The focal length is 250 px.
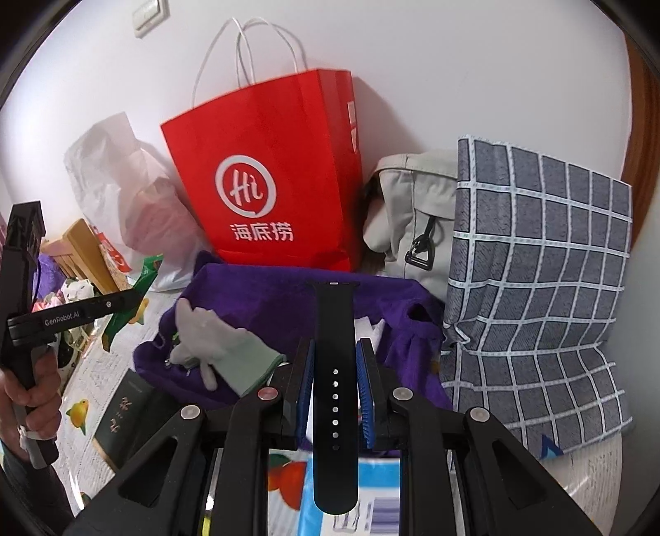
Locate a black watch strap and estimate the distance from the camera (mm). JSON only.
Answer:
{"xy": [334, 351], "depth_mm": 112}

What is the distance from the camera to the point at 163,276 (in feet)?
1.19

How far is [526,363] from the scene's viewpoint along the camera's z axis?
21.4 centimetres

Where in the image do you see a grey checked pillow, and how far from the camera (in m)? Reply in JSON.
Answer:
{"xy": [536, 268], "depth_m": 0.184}

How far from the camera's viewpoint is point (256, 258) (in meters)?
0.36

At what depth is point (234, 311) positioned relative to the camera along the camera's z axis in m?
0.34

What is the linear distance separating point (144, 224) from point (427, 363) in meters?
0.42

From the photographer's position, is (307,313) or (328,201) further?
(307,313)

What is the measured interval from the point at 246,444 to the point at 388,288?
269 mm

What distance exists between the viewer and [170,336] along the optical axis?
291mm

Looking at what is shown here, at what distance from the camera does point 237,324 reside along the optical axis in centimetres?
32.4

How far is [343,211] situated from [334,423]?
9.04 inches

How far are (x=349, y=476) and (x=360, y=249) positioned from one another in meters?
0.30

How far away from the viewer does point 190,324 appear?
0.766 feet

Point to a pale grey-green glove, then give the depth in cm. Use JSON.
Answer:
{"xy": [219, 342], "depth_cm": 24.9}

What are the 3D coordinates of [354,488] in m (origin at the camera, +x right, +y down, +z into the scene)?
(0.008, 0.088, 0.080)

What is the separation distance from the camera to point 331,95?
204 mm

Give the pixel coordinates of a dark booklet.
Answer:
[128,417]

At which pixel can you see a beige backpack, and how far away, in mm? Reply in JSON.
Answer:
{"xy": [417, 215], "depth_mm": 262}

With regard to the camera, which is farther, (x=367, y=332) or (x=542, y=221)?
(x=367, y=332)

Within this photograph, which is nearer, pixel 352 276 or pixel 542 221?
pixel 542 221

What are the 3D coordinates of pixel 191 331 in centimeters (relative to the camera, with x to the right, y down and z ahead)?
(-15.1, 5.3, 23.2)

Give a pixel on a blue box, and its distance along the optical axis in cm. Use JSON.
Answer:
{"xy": [371, 491], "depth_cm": 12.8}
